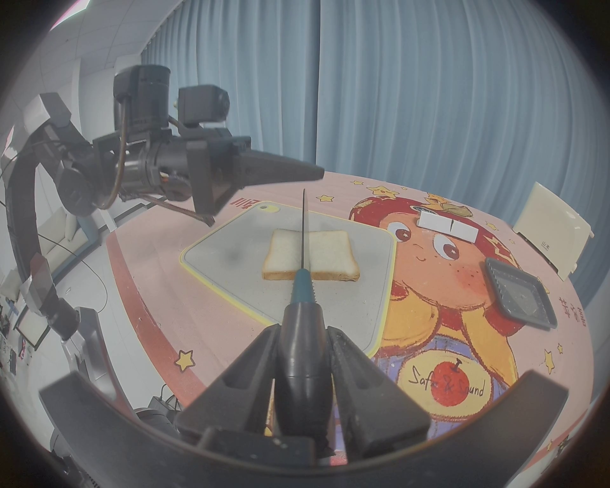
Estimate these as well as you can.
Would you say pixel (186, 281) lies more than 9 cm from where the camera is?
Yes
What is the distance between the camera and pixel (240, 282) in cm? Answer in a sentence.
I'd estimate 16.4 cm.
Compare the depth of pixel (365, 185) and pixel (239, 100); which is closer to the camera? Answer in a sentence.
It looks like pixel (365, 185) is nearer.
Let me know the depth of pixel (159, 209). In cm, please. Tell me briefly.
Somewhere near 33.7 cm.
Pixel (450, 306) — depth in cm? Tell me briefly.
Roughly 13.4 cm from the viewpoint.
